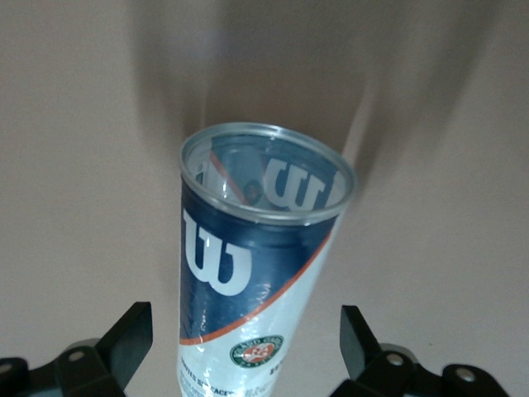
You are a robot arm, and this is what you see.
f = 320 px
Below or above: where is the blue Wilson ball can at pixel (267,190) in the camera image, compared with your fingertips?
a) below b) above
b)
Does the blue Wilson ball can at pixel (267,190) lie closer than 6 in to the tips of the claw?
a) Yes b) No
a)
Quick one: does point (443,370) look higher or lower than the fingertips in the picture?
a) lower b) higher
a)
